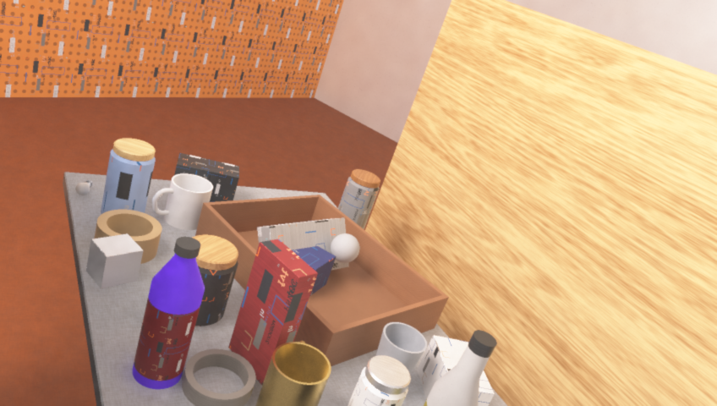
what is distance of point (23, 227) to the camera

About 217.0 cm from the camera.

What's the as-the-crow-flies distance from point (61, 217) to the bulb @ (84, 188)?

I'd say 137.8 cm.

Could you estimate how far the bulb @ (84, 188) is from the camera?

Somewhere near 110.8 cm.

depth of the block @ (114, 260)

About 88.5 cm.

